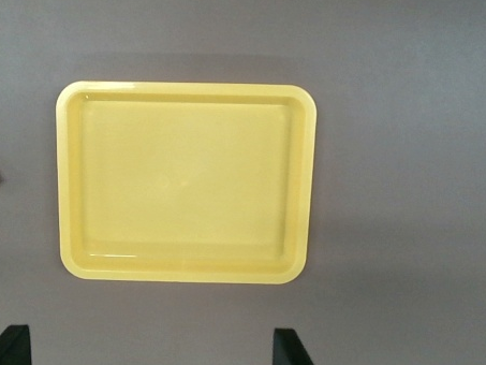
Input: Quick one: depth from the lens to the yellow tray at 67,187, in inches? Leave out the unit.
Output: 21.6
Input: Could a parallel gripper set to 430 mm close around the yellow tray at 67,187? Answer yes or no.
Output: yes
